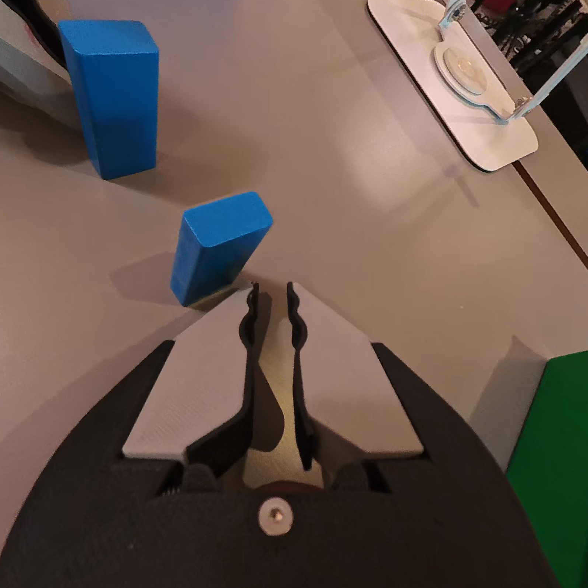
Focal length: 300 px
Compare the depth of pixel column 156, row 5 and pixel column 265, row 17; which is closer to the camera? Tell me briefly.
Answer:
Pixel column 156, row 5 is nearer the lens.
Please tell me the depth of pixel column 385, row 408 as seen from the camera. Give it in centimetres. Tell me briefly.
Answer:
The depth is 7.4 cm.
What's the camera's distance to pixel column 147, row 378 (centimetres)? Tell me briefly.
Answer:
Maybe 7.7 cm.
